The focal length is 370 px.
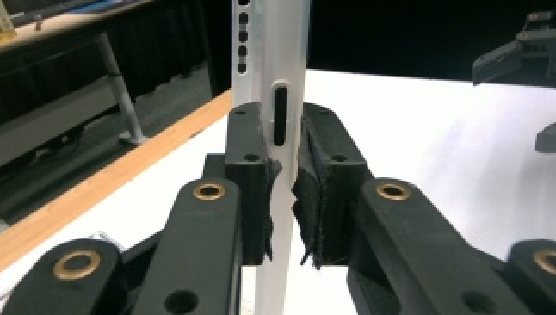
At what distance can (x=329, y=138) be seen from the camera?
93 mm

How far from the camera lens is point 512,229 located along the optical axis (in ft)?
1.085

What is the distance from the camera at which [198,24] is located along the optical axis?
254.2 cm

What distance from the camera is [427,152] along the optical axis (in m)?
0.441

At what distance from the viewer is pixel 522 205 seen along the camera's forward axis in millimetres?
352

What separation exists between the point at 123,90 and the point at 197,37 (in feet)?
3.297

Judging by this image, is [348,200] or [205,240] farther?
[348,200]

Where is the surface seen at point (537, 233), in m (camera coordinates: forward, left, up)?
(0.324, -0.215, -0.063)

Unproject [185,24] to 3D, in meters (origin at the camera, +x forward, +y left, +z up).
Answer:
(2.449, 0.624, 0.889)

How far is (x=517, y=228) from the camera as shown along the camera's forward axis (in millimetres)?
331

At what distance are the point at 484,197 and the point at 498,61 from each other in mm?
128

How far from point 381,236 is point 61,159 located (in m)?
2.096

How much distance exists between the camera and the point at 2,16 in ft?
3.337

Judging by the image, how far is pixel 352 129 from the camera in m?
0.501

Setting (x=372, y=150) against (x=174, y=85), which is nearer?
(x=372, y=150)

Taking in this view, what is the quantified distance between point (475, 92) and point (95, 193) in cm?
54.3

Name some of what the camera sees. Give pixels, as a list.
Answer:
- case (271,47)

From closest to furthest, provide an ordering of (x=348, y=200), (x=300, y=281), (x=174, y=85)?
(x=348, y=200) → (x=300, y=281) → (x=174, y=85)
